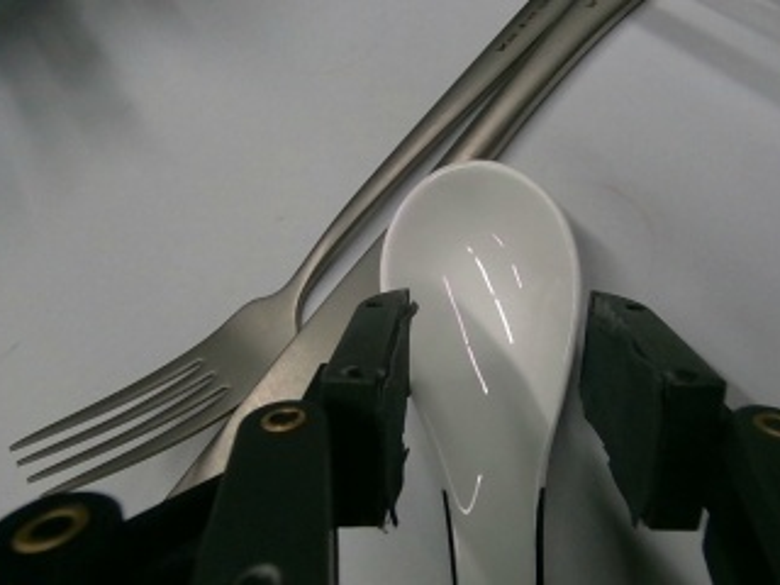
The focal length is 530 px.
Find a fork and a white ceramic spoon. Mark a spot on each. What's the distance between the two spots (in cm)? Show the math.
Fork: pixel (201, 386), depth ≈ 13.3 cm
White ceramic spoon: pixel (478, 254), depth ≈ 11.5 cm
Difference in the image plane ≈ 7.6 cm
Depth difference = 13.3 - 11.5 = 1.8 cm
Distance = √(difference in the image plane² + depth difference²) = √(7.6² + 1.8²) = 7.8 cm
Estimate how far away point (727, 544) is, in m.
0.060
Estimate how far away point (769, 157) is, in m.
0.124
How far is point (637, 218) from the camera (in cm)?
12.6
